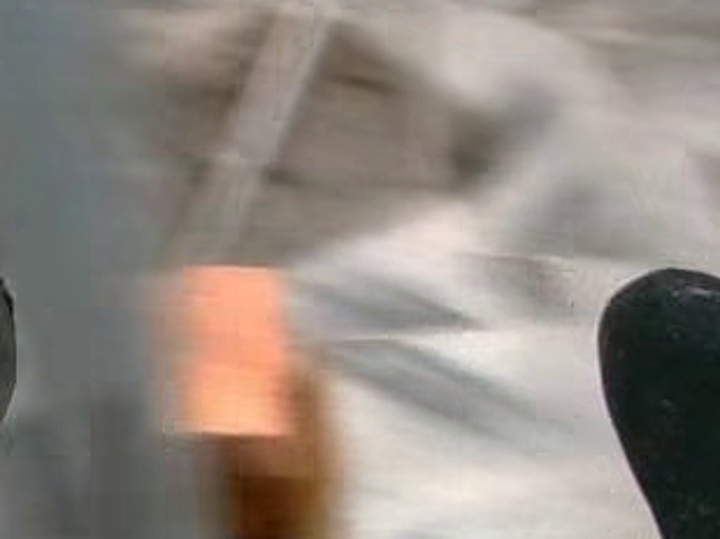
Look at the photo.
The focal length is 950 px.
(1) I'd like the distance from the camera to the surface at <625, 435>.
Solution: 10.4 cm
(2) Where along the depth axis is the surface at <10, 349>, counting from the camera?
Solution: 10.3 cm
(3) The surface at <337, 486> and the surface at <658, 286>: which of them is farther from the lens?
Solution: The surface at <337, 486>
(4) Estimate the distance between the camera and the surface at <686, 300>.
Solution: 9.4 cm
